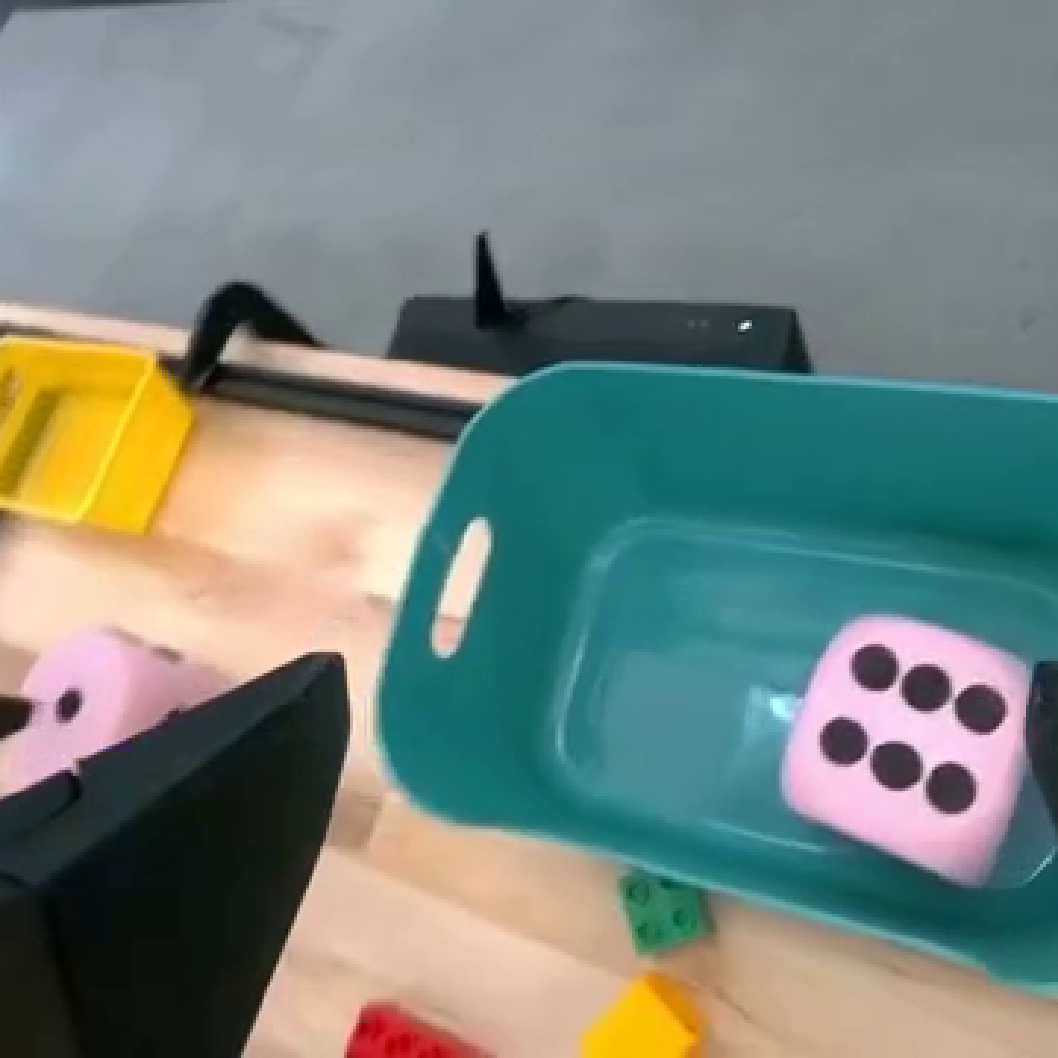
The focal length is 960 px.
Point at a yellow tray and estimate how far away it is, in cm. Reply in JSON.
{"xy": [69, 424], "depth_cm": 66.1}
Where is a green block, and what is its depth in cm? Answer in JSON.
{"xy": [665, 906], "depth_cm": 40.5}
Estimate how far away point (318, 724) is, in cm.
9.8
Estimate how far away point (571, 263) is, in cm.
173.1
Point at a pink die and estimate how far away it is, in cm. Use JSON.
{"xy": [906, 750], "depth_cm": 33.2}
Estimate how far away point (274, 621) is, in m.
0.547
